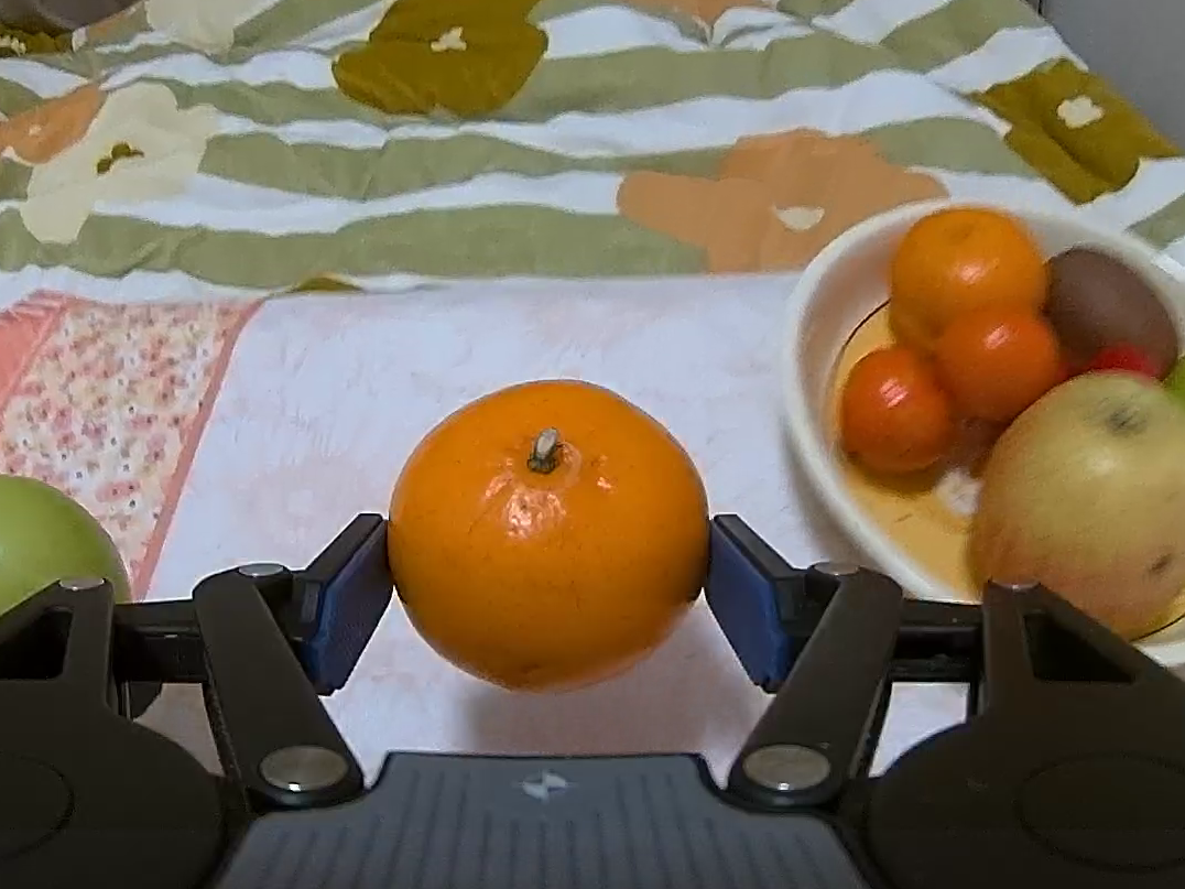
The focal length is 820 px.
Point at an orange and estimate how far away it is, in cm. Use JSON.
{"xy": [551, 515], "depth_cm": 12.0}
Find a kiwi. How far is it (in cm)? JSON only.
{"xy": [1101, 306], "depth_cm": 24.2}
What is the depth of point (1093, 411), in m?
0.177
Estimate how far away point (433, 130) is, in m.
0.796
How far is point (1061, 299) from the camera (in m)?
0.252
